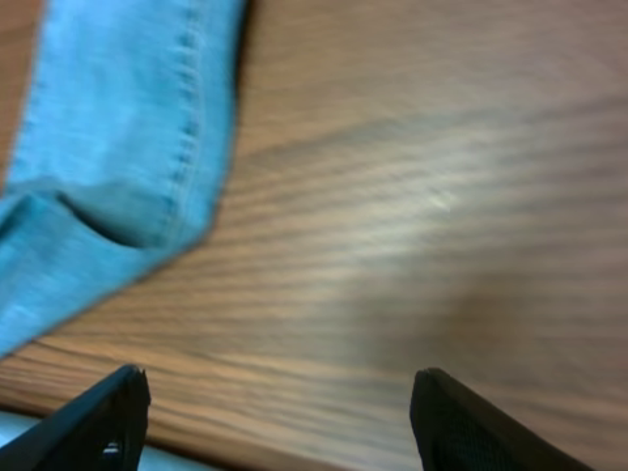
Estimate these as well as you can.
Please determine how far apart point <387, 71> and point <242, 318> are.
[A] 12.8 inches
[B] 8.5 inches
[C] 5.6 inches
C

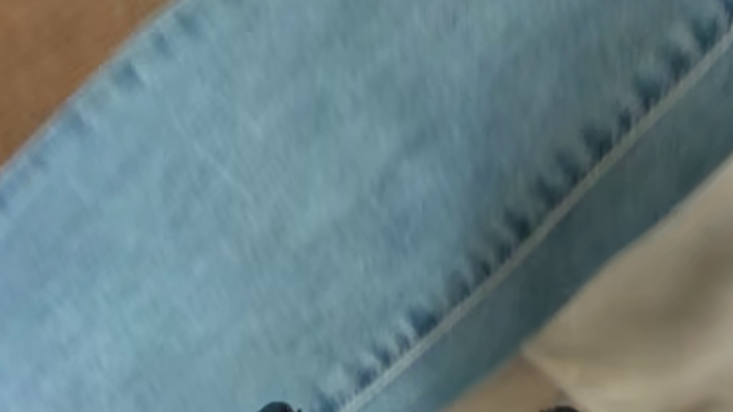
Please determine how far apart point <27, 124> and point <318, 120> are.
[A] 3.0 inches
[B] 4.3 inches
B

